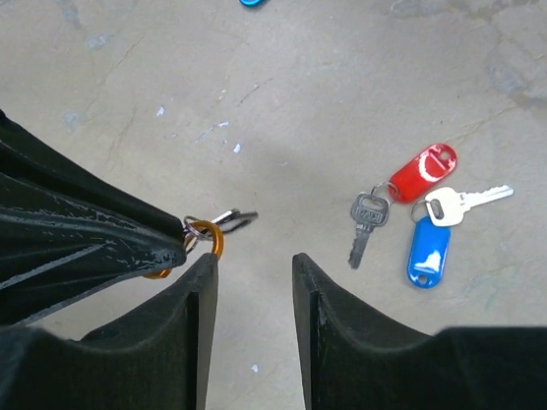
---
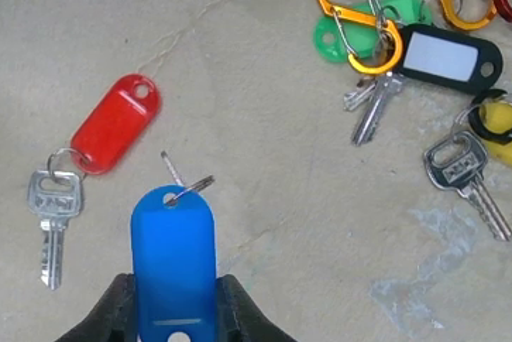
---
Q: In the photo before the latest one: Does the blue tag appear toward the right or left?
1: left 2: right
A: 2
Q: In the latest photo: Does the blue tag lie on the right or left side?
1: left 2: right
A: 1
